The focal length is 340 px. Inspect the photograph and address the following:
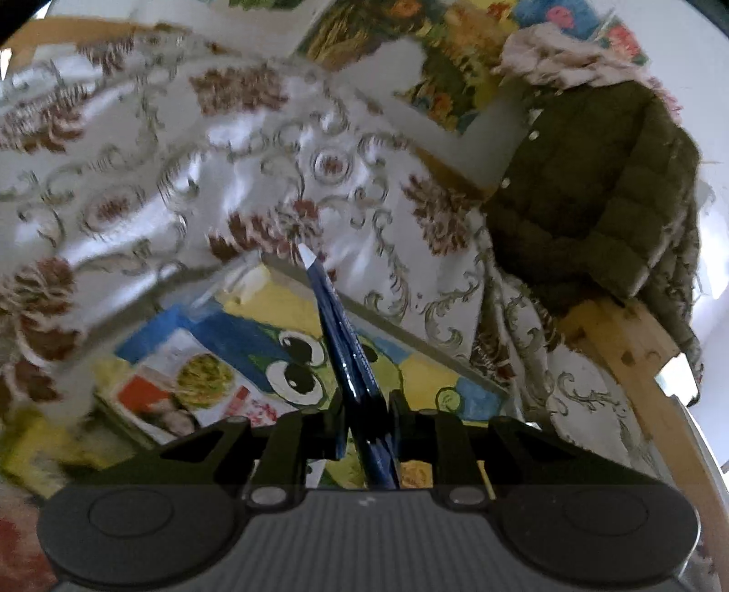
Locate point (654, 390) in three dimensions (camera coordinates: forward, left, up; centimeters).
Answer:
(40.3, -47.6, -12.3)

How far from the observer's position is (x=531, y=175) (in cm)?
65.2

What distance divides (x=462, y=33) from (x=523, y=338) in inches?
33.72

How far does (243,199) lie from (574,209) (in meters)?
0.621

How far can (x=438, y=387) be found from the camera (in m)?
0.382

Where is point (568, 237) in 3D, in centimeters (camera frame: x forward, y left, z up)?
(60.1, -41.4, 16.4)

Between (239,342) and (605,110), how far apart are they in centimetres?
82.2

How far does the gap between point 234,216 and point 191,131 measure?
13.7cm

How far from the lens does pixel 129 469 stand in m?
0.058

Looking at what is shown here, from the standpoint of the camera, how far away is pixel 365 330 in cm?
39.0

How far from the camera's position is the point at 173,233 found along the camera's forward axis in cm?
31.0

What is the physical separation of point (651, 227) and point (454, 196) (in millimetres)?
496

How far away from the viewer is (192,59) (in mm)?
392

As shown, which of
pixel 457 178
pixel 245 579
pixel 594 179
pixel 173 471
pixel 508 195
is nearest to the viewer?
pixel 245 579

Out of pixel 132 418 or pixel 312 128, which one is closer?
pixel 132 418

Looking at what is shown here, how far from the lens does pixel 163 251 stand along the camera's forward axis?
297mm

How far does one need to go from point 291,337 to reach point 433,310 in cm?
23.3

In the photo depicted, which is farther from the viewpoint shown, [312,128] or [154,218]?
[312,128]

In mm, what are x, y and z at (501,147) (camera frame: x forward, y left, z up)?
(906, -416, 530)

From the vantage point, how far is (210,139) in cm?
35.1

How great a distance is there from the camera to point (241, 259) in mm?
335

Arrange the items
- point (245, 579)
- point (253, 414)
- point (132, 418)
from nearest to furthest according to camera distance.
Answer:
point (245, 579) < point (132, 418) < point (253, 414)

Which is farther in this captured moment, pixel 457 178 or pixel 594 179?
pixel 457 178
